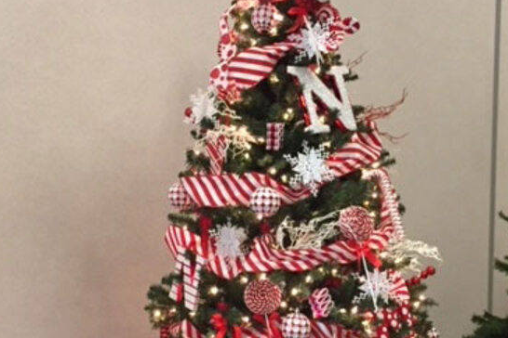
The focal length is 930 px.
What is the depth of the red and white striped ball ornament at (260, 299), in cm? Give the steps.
Edge pixels: (243, 297), (282, 297)
Physical size ~ 9.7 cm
Size in pixels = 282 - 243 = 39 px
Depth = focal length * physical size / size in pixels = 930 * 9.7 / 39 = 231.3 cm
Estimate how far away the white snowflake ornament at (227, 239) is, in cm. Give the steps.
Edge pixels: (229, 222), (229, 260)
Physical size ~ 9.8 cm
Size in pixels = 260 - 222 = 38 px
Depth = focal length * physical size / size in pixels = 930 * 9.8 / 38 = 239.8 cm
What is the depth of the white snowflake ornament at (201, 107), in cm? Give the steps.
Edge pixels: (199, 89), (199, 124)
Physical size ~ 9.3 cm
Size in pixels = 124 - 89 = 35 px
Depth = focal length * physical size / size in pixels = 930 * 9.3 / 35 = 247.1 cm
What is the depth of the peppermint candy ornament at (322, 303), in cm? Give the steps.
Edge pixels: (321, 288), (321, 319)
Physical size ~ 7.9 cm
Size in pixels = 319 - 288 = 31 px
Depth = focal length * physical size / size in pixels = 930 * 7.9 / 31 = 237.0 cm
